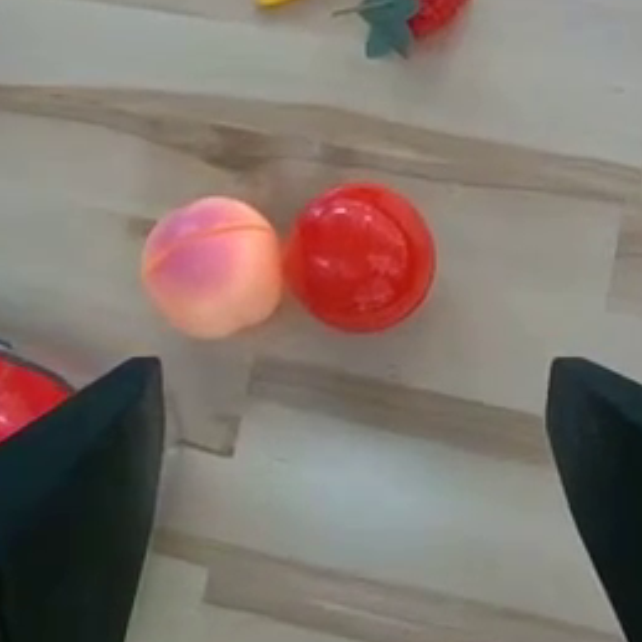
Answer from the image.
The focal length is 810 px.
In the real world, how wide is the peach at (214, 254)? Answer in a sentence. The breadth of the peach at (214, 254) is about 2.0 inches.
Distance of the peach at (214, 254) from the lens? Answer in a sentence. In camera coordinates, the peach at (214, 254) has a depth of 11.4 inches.
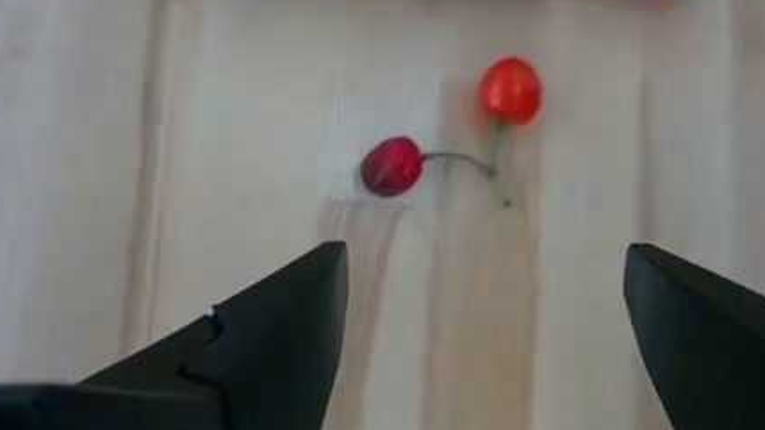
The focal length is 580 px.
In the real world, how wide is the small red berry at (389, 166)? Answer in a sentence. The breadth of the small red berry at (389, 166) is about 0.8 inches.
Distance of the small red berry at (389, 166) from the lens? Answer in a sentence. In camera coordinates, the small red berry at (389, 166) has a depth of 7.7 inches.
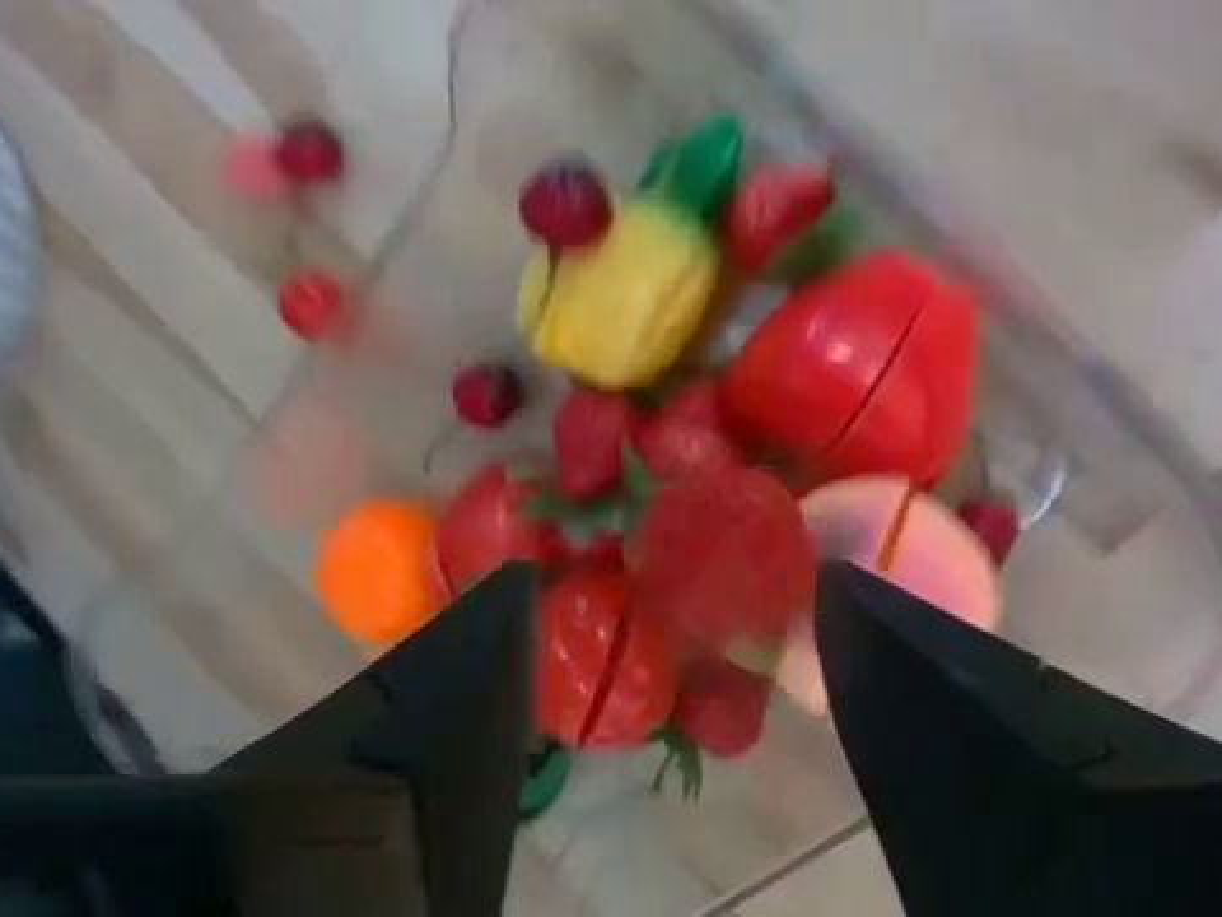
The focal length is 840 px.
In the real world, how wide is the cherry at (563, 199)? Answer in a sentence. The breadth of the cherry at (563, 199) is about 0.9 inches.
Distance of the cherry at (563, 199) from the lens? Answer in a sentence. In camera coordinates, the cherry at (563, 199) has a depth of 8.0 inches.
